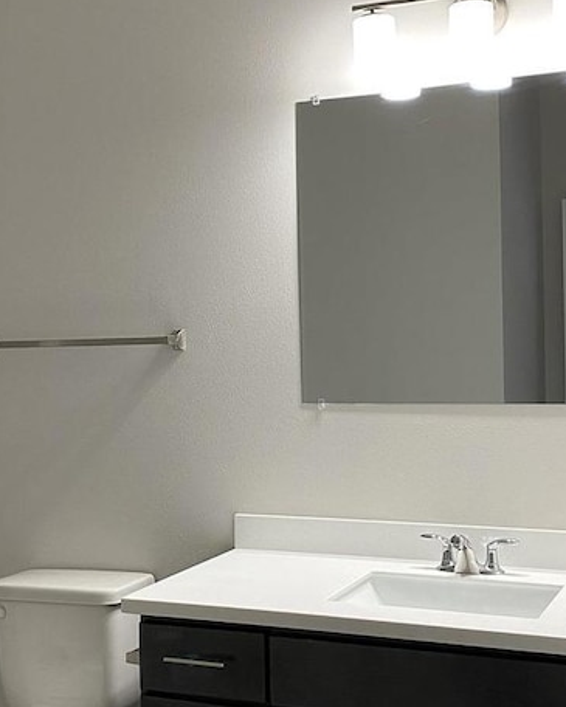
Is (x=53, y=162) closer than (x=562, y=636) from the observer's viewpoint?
No

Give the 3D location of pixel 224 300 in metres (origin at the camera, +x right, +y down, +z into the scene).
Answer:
(-0.15, -0.13, 2.97)

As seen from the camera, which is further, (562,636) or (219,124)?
(219,124)

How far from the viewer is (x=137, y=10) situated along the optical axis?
10.1 feet

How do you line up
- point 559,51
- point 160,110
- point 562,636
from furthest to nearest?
point 160,110
point 559,51
point 562,636

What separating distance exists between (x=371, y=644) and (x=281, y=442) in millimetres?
812

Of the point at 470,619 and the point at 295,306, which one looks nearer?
the point at 470,619

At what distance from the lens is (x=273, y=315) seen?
9.56ft

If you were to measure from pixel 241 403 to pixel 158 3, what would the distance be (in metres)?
1.04

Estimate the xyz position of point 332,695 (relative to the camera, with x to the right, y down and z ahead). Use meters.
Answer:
(0.10, 0.66, 2.22)

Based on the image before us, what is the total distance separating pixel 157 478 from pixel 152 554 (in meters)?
0.20

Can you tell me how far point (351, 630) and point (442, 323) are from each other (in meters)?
0.83

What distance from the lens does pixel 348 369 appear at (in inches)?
111

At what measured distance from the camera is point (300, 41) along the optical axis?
9.44 feet

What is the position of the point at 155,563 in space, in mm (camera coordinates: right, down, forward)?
(-336, 554, 3067)

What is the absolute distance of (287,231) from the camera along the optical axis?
9.48 feet

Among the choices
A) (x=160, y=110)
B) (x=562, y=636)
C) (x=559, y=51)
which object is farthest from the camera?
(x=160, y=110)

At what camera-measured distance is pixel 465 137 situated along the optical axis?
2.70m

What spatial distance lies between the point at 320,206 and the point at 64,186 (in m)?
0.75

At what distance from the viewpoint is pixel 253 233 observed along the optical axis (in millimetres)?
2933

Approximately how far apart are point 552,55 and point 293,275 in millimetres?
774

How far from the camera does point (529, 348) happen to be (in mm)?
2637

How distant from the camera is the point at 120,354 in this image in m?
3.09
